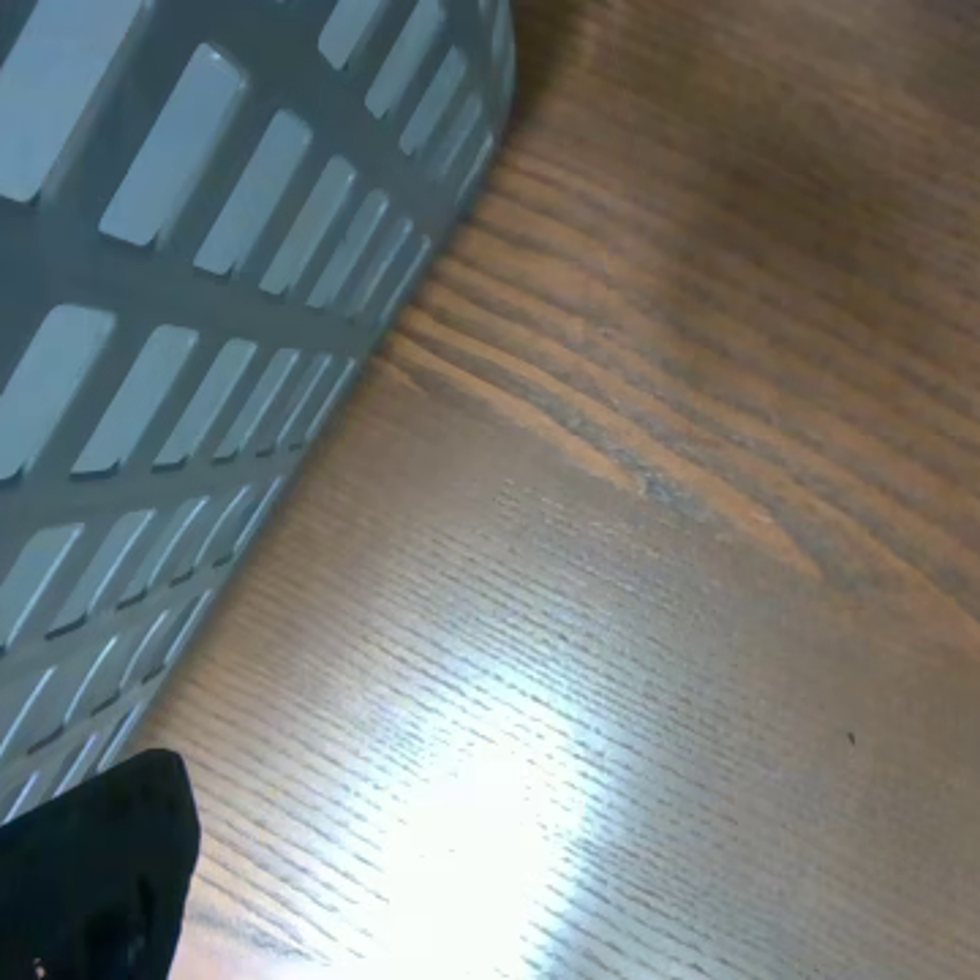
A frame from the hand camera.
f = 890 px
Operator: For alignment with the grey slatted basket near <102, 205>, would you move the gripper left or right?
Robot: left
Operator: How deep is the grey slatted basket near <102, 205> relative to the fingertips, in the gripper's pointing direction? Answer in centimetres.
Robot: 5.0 centimeters
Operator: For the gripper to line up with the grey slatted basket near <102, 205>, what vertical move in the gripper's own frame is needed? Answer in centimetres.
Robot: 5.5 centimeters up
